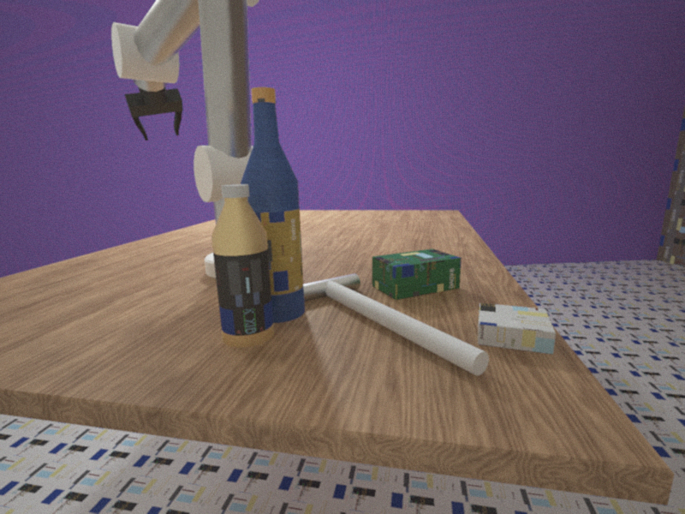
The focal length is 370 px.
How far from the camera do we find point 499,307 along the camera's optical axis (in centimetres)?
47.1

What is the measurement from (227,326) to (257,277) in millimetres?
70

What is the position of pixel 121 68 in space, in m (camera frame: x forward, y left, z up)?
(0.778, 0.464, 0.396)

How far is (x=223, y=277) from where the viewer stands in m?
0.421

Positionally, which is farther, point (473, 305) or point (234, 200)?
point (473, 305)

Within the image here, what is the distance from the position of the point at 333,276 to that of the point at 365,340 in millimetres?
275

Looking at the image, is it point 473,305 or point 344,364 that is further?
point 473,305

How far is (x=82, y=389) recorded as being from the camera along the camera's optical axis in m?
0.361

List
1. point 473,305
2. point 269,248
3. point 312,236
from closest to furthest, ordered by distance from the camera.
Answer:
1. point 269,248
2. point 473,305
3. point 312,236

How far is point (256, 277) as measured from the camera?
16.77 inches

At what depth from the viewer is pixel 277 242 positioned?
480mm

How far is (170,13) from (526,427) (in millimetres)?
824

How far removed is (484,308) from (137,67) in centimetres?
82.9

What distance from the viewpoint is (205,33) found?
61.4cm

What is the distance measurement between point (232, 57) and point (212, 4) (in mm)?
79

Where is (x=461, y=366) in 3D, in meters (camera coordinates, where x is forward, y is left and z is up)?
(0.373, -0.119, -0.110)

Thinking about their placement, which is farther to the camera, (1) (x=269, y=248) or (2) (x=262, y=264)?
(1) (x=269, y=248)

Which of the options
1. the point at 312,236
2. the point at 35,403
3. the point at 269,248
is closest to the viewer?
the point at 35,403

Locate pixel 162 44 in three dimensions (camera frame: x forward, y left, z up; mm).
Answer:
(734, 356, 421)

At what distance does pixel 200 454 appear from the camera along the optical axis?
1.362 metres

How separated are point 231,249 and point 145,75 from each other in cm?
63.4

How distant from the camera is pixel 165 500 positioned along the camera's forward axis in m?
1.175

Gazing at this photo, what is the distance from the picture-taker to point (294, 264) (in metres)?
0.500
